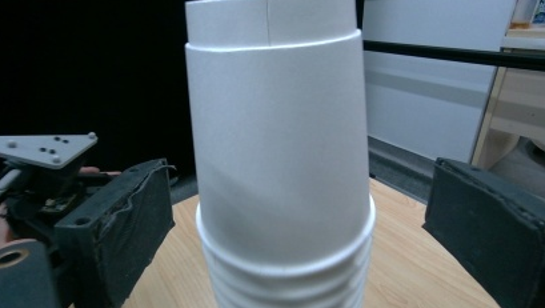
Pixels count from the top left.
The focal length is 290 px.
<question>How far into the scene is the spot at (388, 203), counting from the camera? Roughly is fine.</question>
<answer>approximately 509 mm</answer>
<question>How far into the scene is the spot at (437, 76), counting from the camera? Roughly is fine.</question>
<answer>approximately 1341 mm</answer>
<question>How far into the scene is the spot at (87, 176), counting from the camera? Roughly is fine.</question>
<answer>approximately 296 mm</answer>
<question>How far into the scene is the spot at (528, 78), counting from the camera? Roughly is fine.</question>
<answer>approximately 1145 mm</answer>
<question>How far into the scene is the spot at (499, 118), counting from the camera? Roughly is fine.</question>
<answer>approximately 1261 mm</answer>
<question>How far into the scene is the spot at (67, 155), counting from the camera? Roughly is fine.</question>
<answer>approximately 251 mm</answer>
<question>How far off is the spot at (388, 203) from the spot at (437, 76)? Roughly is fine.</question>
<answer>approximately 1104 mm</answer>
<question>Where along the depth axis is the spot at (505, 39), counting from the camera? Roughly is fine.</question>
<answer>approximately 1131 mm</answer>
